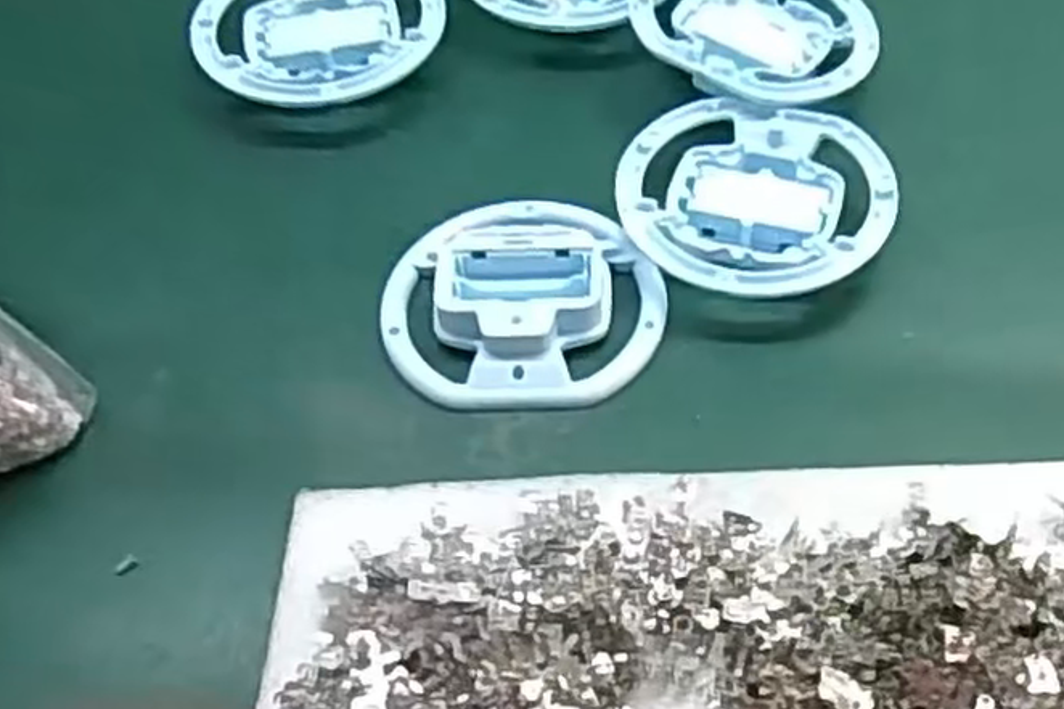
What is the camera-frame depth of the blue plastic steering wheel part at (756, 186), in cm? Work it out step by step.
Edges: (615, 198), (899, 198)
Physical span across the line of sight ~ 11.1 cm
Apparent span = 899 - 615 = 284 px
Focal length ~ 1120 px
Distance = focal length * physical span / apparent span = 1120 * 11.1 / 284 = 43.8 cm
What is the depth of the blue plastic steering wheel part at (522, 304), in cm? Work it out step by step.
Edges: (380, 304), (668, 304)
Physical span across the line of sight ~ 10.7 cm
Apparent span = 668 - 380 = 288 px
Distance = focal length * physical span / apparent span = 1120 * 10.7 / 288 = 41.6 cm
